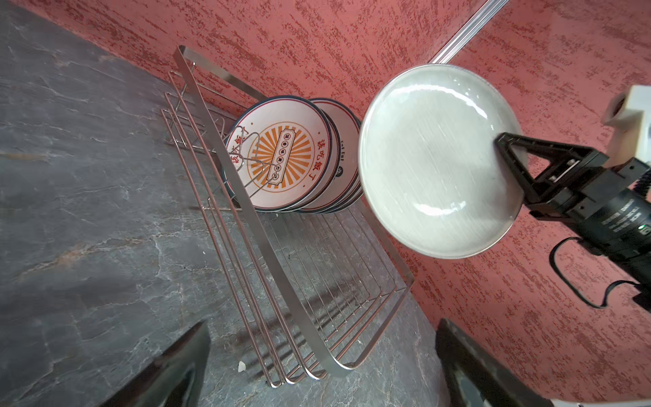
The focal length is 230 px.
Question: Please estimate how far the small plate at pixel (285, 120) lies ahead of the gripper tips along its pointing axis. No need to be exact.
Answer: It's 13 in.

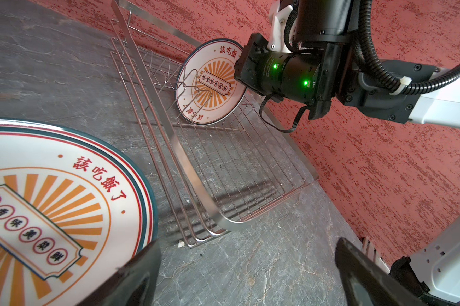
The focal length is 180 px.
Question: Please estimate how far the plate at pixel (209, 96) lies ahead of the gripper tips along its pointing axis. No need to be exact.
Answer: It's 12 in.

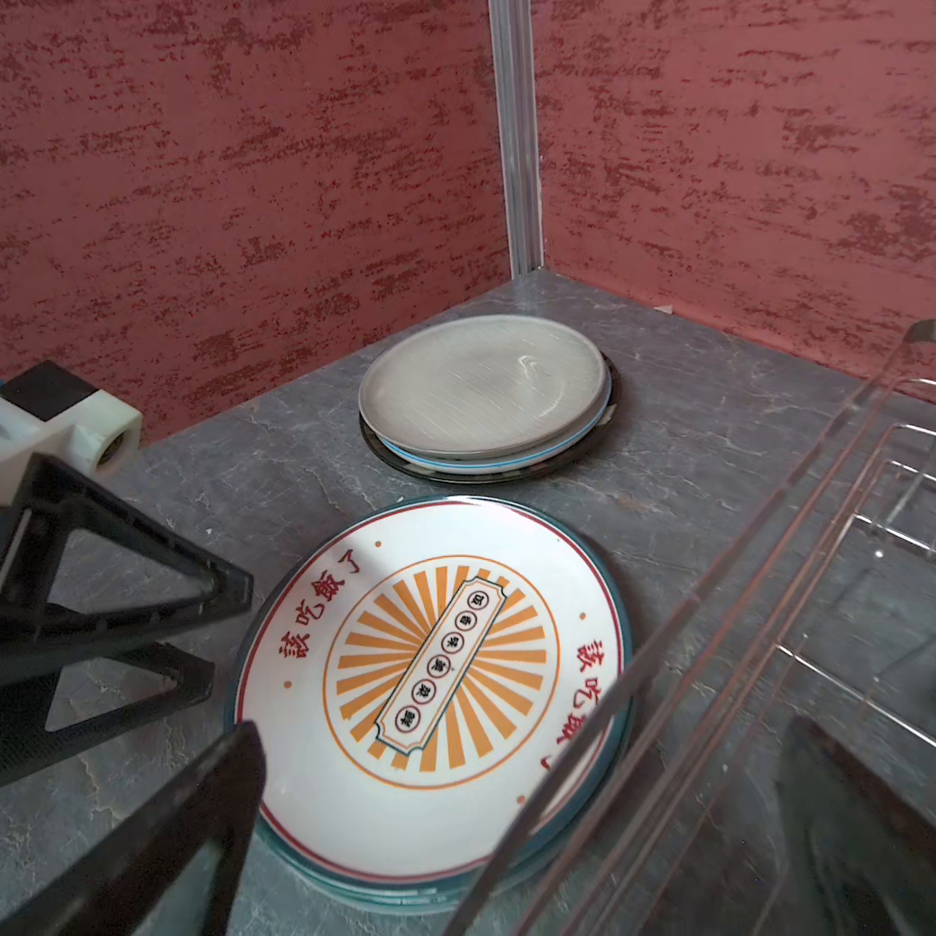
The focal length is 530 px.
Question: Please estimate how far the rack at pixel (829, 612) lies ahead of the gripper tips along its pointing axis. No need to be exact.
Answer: It's 7 in.

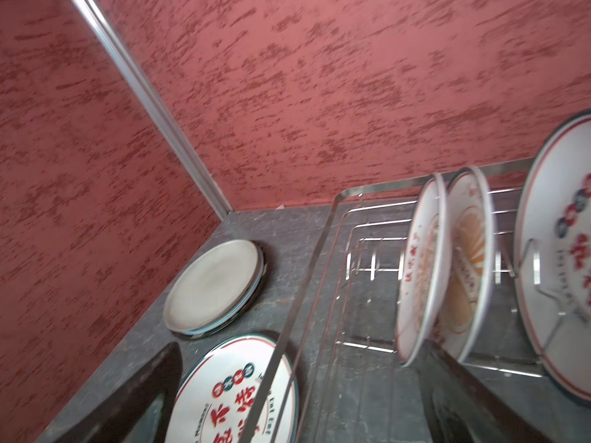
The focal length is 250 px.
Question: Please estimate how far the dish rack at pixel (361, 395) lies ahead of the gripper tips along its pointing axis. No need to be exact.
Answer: It's 4 in.

